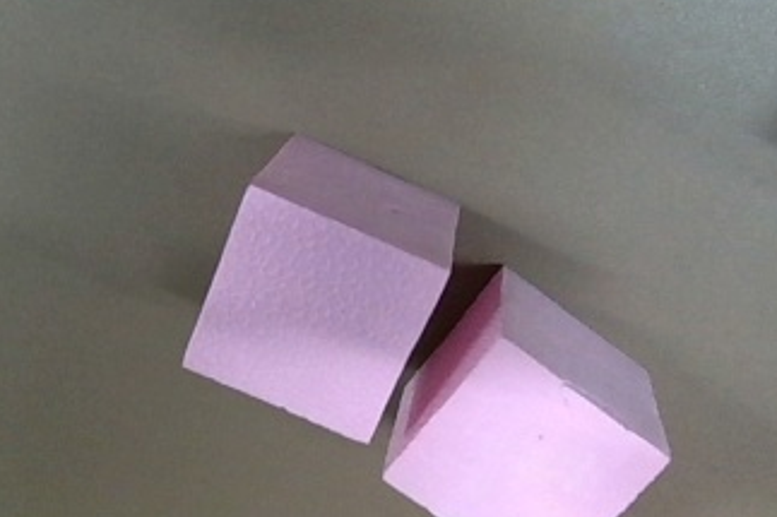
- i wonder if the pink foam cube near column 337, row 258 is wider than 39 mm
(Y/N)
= Y.
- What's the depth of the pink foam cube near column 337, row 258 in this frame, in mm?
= 252
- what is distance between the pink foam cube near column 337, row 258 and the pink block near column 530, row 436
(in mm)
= 75
